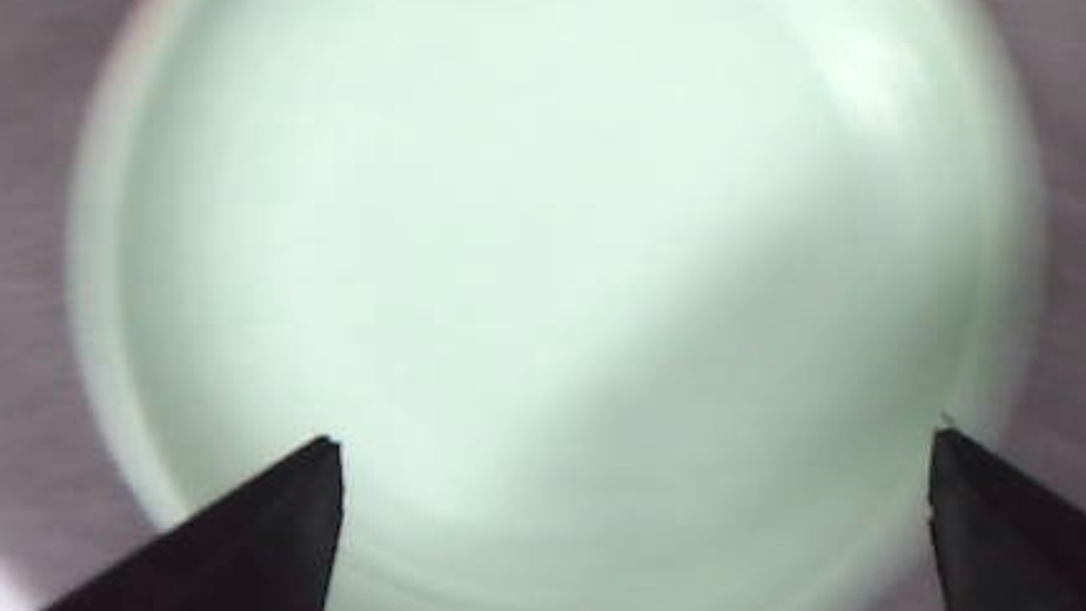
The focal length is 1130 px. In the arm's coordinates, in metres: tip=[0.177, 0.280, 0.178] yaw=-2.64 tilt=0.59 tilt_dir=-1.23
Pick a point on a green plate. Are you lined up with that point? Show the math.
Green plate: at (556, 152)
Spot straight below the gripper: (564, 454)
Gap right in the image ≈ -0.004 m
Gap up in the image ≈ 0.073 m
Image right, in the arm's axes = (cos(yaw), sin(yaw)) = (cos(-2.64), sin(-2.64)) = (-0.877, -0.481)
Image up, in the arm's axes = (-sin(yaw), cos(yaw)) = (0.481, -0.877)
Move = gap right × image right + gap up × image up = -0.004 × (-0.877, -0.481) + 0.073 × (0.481, -0.877) = (0.039, -0.062) m
Goal = tip + move = (0.177, 0.280) + (0.039, -0.062) = (0.216, 0.218) m
Length of the move = √(0.039² + (-0.062)²) = 0.073 m
Lined up (within 0.02 m)? 0.073 ≥ 0.02, so no
